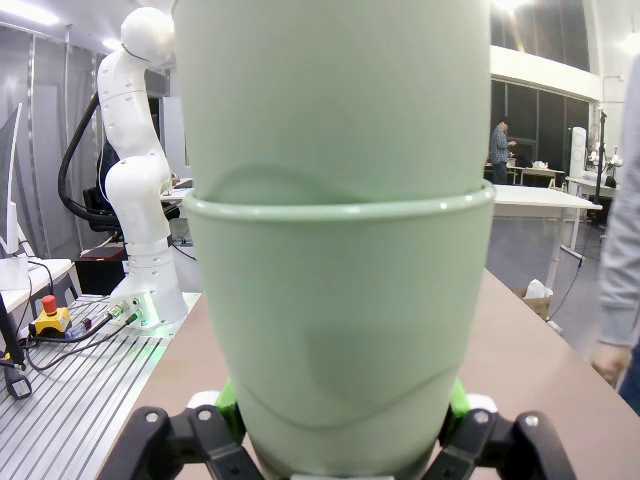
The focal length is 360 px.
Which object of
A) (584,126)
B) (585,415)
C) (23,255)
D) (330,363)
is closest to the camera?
(330,363)

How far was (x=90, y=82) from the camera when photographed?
11.462 ft

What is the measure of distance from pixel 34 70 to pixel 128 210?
3.417m

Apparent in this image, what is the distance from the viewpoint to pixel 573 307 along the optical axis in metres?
2.261

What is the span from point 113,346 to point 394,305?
829 mm

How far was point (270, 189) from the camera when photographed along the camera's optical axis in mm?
60

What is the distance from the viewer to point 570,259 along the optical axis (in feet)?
10.732

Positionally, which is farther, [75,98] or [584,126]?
[584,126]

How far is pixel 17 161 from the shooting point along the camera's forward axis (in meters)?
2.423

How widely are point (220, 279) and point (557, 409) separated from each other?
42.8cm

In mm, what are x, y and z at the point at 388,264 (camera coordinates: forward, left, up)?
(61, -12, -2)

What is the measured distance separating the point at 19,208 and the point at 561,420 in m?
3.874

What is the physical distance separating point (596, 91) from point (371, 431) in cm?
772.9

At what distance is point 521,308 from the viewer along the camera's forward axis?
0.570 meters

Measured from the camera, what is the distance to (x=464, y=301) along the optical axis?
72 millimetres

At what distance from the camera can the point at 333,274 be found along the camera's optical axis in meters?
0.061

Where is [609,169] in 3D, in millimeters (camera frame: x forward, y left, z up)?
(4083, -4393, 1254)

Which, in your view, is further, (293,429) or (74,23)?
(74,23)

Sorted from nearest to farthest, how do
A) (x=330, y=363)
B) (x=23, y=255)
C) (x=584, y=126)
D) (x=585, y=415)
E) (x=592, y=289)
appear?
(x=330, y=363)
(x=585, y=415)
(x=23, y=255)
(x=592, y=289)
(x=584, y=126)

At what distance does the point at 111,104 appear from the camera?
2.046 feet

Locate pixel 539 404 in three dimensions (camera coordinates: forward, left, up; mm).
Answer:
(339, -257, -178)

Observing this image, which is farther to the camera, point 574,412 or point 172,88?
point 172,88
